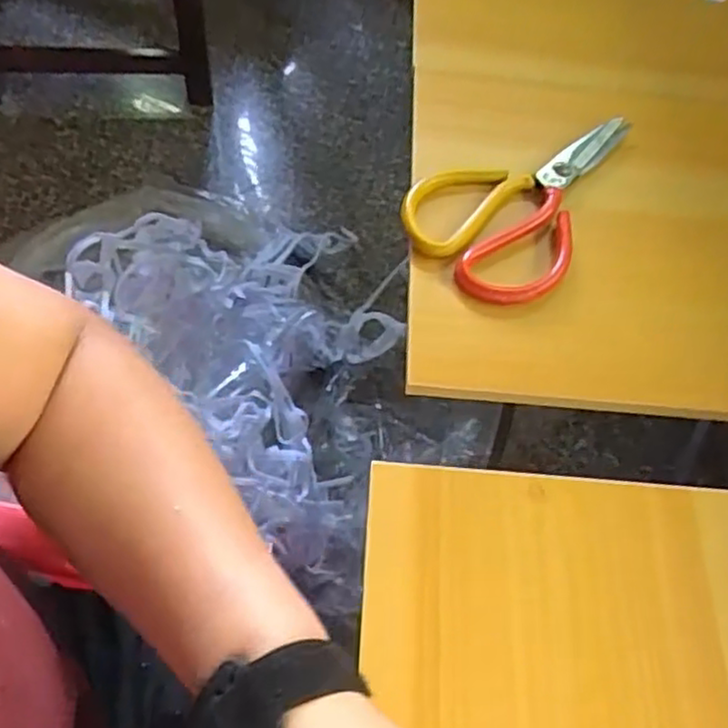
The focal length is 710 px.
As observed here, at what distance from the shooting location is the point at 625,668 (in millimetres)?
353

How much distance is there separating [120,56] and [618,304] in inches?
40.73

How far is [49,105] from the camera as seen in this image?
1221mm

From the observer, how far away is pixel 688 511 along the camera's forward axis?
0.386 metres

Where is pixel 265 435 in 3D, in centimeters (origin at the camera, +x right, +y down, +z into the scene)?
(-11.3, 8.3, 82.4)

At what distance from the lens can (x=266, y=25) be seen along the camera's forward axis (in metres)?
1.261

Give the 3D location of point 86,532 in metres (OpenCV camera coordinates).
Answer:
(-0.120, 0.073, 0.311)

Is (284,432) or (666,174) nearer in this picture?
(666,174)

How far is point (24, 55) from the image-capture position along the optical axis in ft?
3.938

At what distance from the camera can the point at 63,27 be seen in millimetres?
1255

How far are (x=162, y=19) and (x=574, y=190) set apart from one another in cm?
107.4

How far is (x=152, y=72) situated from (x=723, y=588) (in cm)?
116.8

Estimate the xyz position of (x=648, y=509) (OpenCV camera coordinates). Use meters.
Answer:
(0.158, 0.081, 0.386)

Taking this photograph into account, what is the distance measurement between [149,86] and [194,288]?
1.895 ft

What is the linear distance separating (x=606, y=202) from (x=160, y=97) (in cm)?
94.7

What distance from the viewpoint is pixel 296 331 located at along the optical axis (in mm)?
897

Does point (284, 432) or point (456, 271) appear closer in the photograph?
point (456, 271)

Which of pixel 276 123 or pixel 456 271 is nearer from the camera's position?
pixel 456 271

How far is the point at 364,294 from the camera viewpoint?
1071mm

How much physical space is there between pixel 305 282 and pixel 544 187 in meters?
0.607

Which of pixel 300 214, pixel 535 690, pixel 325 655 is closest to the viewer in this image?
pixel 325 655

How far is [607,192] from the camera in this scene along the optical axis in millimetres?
510

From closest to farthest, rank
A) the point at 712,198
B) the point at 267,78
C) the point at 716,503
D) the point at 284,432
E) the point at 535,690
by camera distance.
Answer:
the point at 535,690, the point at 716,503, the point at 712,198, the point at 284,432, the point at 267,78
